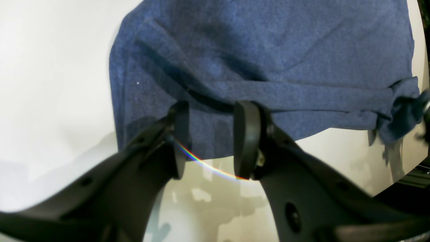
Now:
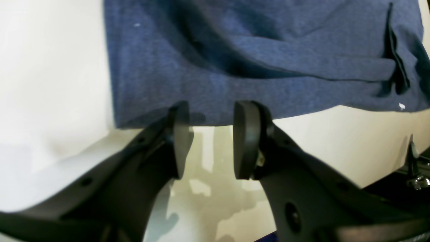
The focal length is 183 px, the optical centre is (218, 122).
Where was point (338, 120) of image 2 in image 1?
[327, 142]
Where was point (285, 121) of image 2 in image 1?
hidden
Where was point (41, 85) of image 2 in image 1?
[56, 139]
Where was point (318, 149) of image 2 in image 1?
hidden
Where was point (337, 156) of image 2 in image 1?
hidden
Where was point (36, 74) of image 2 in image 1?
[52, 130]
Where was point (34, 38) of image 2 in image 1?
[51, 101]
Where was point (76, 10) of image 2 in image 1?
[86, 74]
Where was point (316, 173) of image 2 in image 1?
on the gripper
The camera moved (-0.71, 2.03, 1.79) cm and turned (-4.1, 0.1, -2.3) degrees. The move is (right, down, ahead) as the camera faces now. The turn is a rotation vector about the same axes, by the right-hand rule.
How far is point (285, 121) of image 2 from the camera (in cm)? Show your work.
In image 1: hidden, so can't triangulate
Estimated depth: about 20.9 cm
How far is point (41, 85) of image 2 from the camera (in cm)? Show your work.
In image 1: (56, 139)
Lens distortion: small
Without the rotation = (56, 139) rotated by (4.1, -0.1, 2.3) degrees = (56, 119)
Disparity in y = 119 - 85 = 34 px
Pixels from centre = 119 - 122 = -3 px
Depth = (focal length * move down - pixels from centre * move ahead) / disparity = (183 * 2.03 - (-3) * 1.79) / 34 = (371.49 - (-5.37)) / 34 = 376.86 / 34 = 11.1 cm
